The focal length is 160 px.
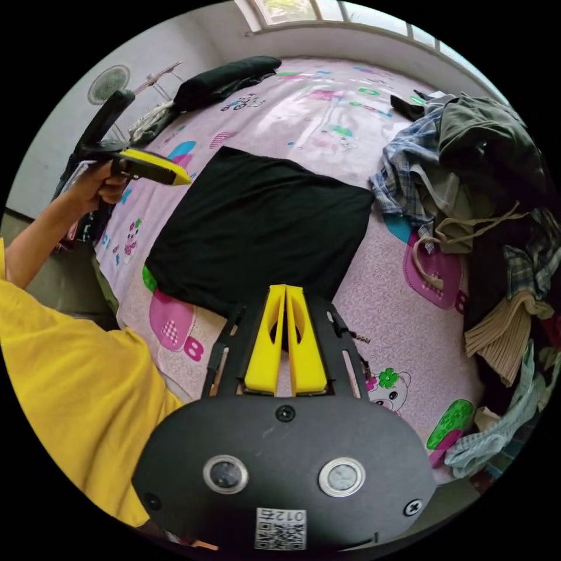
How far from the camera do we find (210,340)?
24.0 cm

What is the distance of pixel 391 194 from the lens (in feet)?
0.67

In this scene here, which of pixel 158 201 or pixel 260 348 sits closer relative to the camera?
pixel 260 348

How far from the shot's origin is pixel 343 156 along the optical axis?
0.25m

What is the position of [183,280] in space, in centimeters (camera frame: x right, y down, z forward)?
(-16.3, -0.8, 24.0)

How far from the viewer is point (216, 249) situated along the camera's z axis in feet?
0.78

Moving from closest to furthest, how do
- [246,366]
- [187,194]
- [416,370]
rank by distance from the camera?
[246,366] → [416,370] → [187,194]

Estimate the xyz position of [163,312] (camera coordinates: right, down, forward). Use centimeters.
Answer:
(-22.7, 5.1, 26.1)

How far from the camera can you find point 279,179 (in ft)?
0.76

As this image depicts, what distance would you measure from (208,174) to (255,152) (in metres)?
0.11

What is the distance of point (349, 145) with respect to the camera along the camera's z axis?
25.0 cm

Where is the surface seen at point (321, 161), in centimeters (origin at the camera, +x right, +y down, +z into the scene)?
(7.4, -23.5, 25.2)

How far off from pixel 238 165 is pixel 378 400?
0.46 meters

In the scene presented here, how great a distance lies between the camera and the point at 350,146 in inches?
9.80

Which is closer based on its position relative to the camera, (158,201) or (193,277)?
(193,277)

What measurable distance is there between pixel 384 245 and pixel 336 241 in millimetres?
85

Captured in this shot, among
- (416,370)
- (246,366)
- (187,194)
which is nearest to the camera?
(246,366)

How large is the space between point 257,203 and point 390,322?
10.41 inches

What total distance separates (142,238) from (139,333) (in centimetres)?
23.8

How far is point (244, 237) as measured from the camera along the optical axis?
23.1 centimetres

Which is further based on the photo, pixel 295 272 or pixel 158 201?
pixel 158 201

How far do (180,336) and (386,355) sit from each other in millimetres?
332

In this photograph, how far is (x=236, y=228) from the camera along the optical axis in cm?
23.5
